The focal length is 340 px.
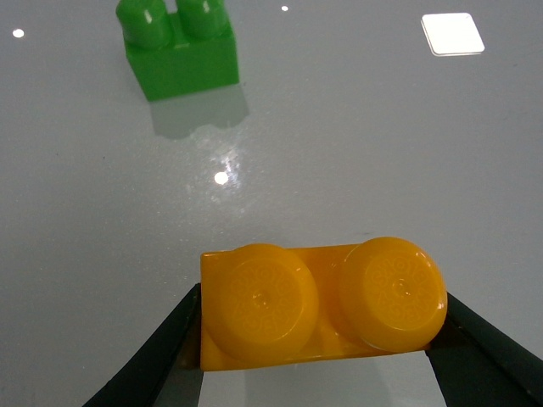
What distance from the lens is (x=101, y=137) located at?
0.694 feet

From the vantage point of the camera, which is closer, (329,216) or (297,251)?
(297,251)

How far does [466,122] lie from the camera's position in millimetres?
224

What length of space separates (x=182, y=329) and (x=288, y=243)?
0.113 meters

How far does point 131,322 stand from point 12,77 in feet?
0.628

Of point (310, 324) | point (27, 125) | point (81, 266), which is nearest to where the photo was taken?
point (310, 324)

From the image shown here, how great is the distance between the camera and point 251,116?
0.723 feet

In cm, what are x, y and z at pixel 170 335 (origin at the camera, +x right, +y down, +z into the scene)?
(-2.3, 2.9, 7.7)

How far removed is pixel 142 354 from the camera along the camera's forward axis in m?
0.071

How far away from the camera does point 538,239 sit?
192 millimetres

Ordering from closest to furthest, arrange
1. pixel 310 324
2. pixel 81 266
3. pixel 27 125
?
pixel 310 324 → pixel 81 266 → pixel 27 125

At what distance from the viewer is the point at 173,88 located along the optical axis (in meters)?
0.215

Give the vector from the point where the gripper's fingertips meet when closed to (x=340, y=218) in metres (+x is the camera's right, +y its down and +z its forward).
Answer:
(0.031, -0.016, 0.092)

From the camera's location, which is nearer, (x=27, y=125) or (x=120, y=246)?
(x=120, y=246)

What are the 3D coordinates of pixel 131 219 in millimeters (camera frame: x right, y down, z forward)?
(-79, 6, 191)

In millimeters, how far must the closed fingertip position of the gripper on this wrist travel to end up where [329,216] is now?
97

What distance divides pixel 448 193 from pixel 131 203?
187mm

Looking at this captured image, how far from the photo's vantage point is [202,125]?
21.7cm

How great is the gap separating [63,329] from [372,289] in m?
0.162

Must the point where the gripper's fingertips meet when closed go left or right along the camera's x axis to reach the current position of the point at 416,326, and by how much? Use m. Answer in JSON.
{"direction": "right", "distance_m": 0.023}

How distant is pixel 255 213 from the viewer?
19.4 cm

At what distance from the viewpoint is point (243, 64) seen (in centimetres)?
23.8

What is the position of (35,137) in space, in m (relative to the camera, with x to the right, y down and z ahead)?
(-0.148, -0.045, 0.211)

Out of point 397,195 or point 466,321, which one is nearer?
point 466,321

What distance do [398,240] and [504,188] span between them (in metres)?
0.165

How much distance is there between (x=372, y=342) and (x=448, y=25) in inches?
10.91

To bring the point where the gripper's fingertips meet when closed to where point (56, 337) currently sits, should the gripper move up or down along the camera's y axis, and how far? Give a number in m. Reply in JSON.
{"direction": "down", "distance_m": 0.042}
